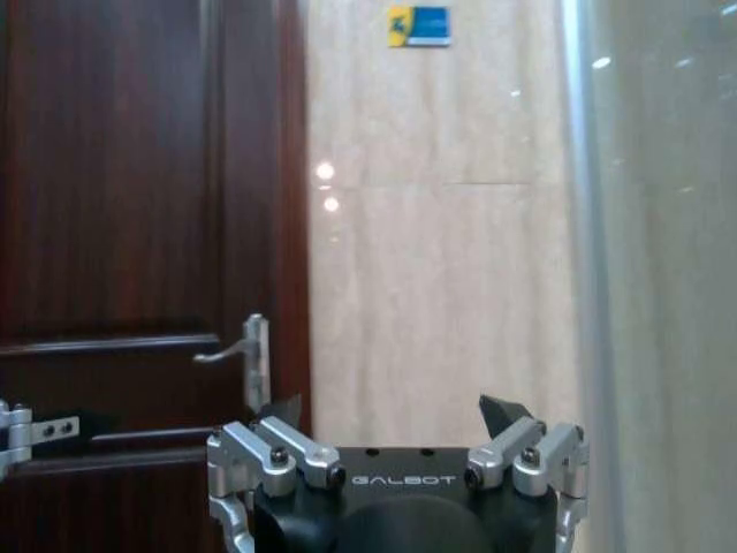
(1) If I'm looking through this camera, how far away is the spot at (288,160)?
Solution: ~0.657 m
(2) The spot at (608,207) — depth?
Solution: ~0.670 m
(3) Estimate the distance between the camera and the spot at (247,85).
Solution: ~0.763 m
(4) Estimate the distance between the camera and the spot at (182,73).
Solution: ~0.758 m
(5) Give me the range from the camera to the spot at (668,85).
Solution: ~0.716 m
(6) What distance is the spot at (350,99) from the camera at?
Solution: ~0.691 m
